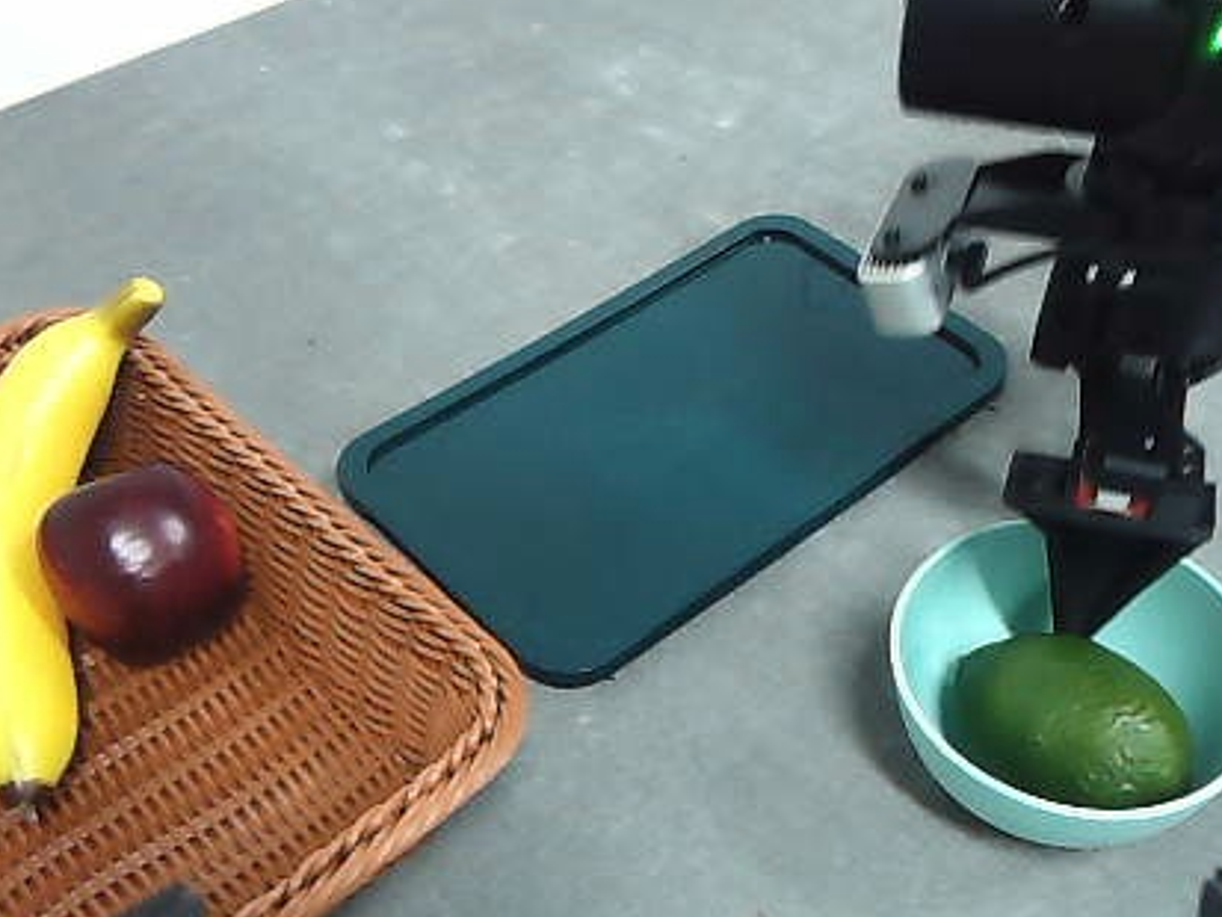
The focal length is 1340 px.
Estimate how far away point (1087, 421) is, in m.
0.45
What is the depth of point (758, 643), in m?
0.50
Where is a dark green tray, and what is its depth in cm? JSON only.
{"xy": [673, 448], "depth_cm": 55.2}
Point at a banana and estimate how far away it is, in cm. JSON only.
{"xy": [16, 548], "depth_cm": 45.7}
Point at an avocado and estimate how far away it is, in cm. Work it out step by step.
Position in the image: (1072, 720)
Opposite edges: (1068, 634), (1068, 803)
Span in pixels = 803 − 634 = 169 px
Real span ≈ 5.8 cm
Depth = focal length × real span / span in pixels = 1340 × 5.8 / 169 = 46.0 cm
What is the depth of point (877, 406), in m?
0.57
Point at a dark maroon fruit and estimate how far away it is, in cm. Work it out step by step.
Position in the image: (143, 557)
Opposite edges: (107, 481), (188, 642)
Span in pixels = √((188 − 107)² + (642 − 481)²) = 180 px
Real span ≈ 5.9 cm
Depth = focal length × real span / span in pixels = 1340 × 5.9 / 180 = 43.9 cm
